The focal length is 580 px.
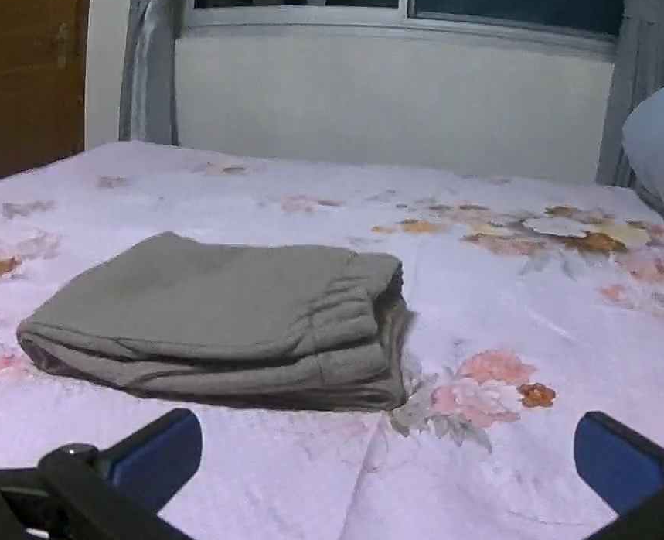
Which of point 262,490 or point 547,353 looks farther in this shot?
point 547,353

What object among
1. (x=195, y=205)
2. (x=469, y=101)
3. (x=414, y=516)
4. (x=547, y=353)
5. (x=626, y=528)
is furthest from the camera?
(x=469, y=101)

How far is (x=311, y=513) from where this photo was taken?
0.29m

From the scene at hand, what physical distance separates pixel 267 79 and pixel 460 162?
735 millimetres

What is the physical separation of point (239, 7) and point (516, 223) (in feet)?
4.95

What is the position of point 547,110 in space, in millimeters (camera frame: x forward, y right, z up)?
(1804, 723, 550)

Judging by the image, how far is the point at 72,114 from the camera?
2.09 meters

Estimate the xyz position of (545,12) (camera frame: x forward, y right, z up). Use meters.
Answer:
(1.769, 0.724, 0.910)

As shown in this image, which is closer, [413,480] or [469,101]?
[413,480]

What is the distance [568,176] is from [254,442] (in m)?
1.78

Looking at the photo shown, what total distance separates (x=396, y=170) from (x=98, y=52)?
1412 mm

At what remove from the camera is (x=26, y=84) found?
2087 mm

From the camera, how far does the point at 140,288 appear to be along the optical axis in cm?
49.2

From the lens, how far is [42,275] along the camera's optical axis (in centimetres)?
63.3

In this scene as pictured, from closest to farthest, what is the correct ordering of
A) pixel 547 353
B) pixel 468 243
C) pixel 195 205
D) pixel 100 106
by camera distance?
pixel 547 353
pixel 468 243
pixel 195 205
pixel 100 106

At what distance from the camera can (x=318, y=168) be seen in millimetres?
1379

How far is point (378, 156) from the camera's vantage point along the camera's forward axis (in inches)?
76.39

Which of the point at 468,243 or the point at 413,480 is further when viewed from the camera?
the point at 468,243

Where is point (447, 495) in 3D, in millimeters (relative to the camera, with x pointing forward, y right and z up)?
(305, 64, -129)

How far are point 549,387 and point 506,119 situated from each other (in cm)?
159.9

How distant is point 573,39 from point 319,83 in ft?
2.96

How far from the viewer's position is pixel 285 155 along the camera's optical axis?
199.8 centimetres

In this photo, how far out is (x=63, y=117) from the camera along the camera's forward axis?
82.77 inches
